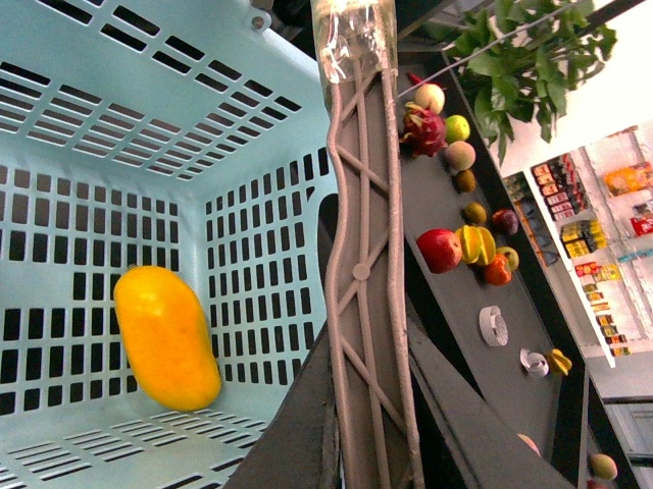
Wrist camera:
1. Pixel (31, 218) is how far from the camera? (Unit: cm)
29.5 centimetres
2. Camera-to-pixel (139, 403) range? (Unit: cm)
31.2 centimetres
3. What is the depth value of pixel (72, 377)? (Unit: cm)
29.3 centimetres
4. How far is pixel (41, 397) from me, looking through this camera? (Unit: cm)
27.3 centimetres
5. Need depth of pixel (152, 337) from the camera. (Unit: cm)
31.7 centimetres
